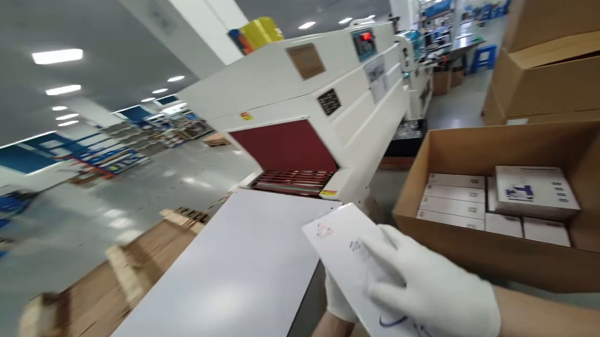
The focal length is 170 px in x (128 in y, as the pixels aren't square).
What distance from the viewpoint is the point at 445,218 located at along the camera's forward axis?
24.47 inches

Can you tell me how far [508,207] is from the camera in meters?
0.464

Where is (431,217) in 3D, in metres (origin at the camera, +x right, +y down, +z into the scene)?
(0.633, 0.320, 0.667)

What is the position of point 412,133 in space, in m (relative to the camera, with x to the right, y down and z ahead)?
(0.995, -0.422, 1.310)

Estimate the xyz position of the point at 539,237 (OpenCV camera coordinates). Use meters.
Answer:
(0.824, 0.322, 0.354)

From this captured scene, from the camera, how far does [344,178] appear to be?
661 mm

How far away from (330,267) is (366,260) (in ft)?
0.182

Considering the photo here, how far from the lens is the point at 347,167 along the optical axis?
0.663 m

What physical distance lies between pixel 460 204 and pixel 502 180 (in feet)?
0.745

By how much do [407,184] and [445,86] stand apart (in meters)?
3.108

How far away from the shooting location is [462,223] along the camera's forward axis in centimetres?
56.6

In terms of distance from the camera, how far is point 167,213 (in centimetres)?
253.5

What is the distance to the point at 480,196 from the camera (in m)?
0.607

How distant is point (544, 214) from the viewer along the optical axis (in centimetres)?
39.1

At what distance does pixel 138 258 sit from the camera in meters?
2.253

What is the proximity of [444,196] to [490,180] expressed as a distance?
0.270m

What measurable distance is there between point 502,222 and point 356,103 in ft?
3.022
